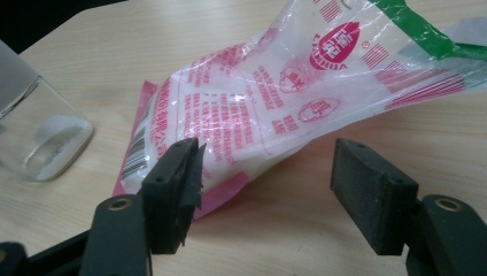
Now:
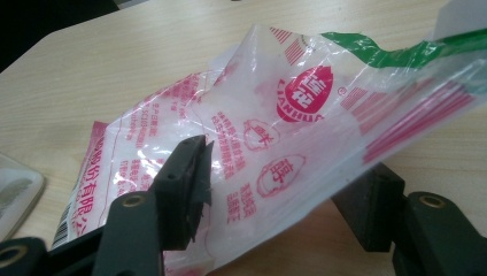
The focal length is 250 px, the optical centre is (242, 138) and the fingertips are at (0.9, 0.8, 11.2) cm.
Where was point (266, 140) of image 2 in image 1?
[298, 85]
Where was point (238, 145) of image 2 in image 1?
[275, 91]
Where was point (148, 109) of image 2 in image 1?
[203, 66]
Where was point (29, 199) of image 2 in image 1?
[81, 142]
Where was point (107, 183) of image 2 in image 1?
[176, 110]
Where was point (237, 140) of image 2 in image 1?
[274, 87]
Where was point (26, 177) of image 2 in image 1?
[78, 125]
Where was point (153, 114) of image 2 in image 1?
[206, 70]
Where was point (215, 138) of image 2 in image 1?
[255, 88]
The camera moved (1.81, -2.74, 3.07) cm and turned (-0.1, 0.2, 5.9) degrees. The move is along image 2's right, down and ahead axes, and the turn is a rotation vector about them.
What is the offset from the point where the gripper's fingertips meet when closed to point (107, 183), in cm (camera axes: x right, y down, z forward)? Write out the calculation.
Same point in image 1: (176, 110)
Lens distortion: small
Without the rotation = (176, 110) rotated by (0.1, -0.2, -5.9) degrees = (173, 117)
Shift in x = 173 − 107 = 66 px
Pixels from centre = 173 − 242 = -69 px
Depth = (focal length × move right − pixels from centre × move ahead) ÷ shift = (250 × 1.81 − (-69) × 3.07) ÷ 66 = (452.5 − (-211.83)) ÷ 66 = 664.33 ÷ 66 = 10.1 cm
Right of the camera = (x − centre x) × depth ÷ focal length = (107 − 242) × 10.1 ÷ 250 = -5.5 cm
Down from the camera = (y − centre y) × depth ÷ focal length = (183 − 138) × 10.1 ÷ 250 = 1.8 cm
From the fingertips = (right, down, depth) − fingertips = (-5.5, 1.8, 10.1) − (0.9, 0.8, 11.2) = (-6.4, 1.0, -1.1) cm
Between the fingers? no
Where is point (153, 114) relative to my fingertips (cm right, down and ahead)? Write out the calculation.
Same point in image 1: (206, 70)
Lens distortion: small
Without the rotation = (206, 70) rotated by (0.1, -0.2, -5.9) degrees = (198, 74)
Shift in x = 198 − 153 = 45 px
Pixels from centre = 198 − 242 = -44 px
Depth = (focal length × move right − pixels from centre × move ahead) ÷ shift = (250 × 1.81 − (-44) × 3.07) ÷ 45 = (452.5 − (-135.08)) ÷ 45 = 587.58 ÷ 45 = 13.1 cm
Right of the camera = (x − centre x) × depth ÷ focal length = (153 − 242) × 13.1 ÷ 250 = -4.7 cm
Down from the camera = (y − centre y) × depth ÷ focal length = (114 − 138) × 13.1 ÷ 250 = -1.3 cm
From the fingertips = (right, down, depth) − fingertips = (-4.7, -1.3, 13.1) − (0.9, 0.8, 11.2) = (-5.6, -2.1, 1.9) cm
Between the fingers? no
